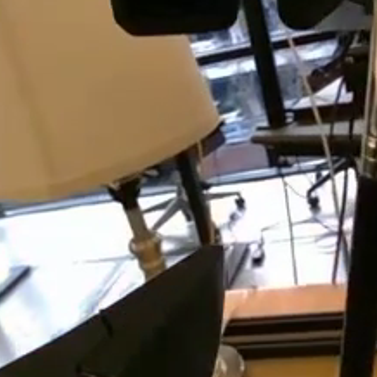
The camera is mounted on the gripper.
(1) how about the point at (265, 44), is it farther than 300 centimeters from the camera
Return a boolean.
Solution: False
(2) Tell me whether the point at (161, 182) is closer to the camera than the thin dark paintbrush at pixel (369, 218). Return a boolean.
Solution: False
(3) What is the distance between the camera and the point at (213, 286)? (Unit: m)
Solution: 0.094 meters.
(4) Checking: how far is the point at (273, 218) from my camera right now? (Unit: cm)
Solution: 297.0 centimeters.
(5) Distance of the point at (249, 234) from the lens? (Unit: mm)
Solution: 2878 millimeters.
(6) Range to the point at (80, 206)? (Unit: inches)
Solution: 160.9 inches.
